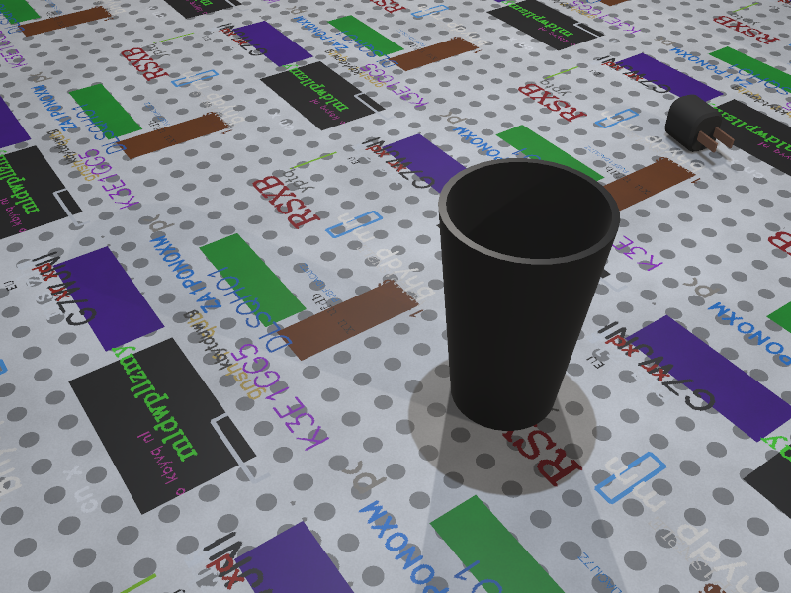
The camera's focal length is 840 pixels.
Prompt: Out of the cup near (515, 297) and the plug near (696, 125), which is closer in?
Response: cup

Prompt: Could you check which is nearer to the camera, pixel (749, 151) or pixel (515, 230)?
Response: pixel (515, 230)

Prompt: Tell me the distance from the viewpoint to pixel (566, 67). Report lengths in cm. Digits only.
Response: 63.3

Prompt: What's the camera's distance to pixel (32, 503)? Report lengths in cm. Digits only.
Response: 34.2

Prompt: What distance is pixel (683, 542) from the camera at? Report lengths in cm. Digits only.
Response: 33.2

